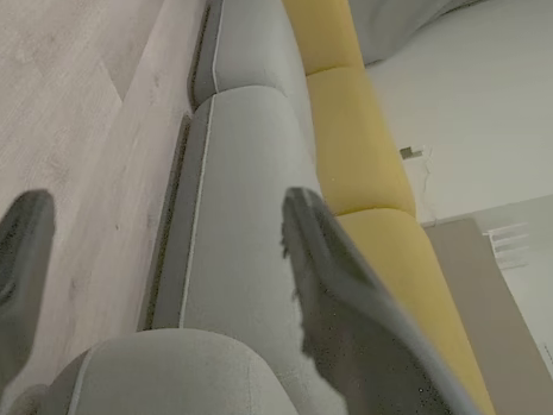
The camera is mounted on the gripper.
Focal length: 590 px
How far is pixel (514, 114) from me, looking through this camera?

2.88 meters

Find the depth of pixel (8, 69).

0.90 meters

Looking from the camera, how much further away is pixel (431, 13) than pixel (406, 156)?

0.85 meters

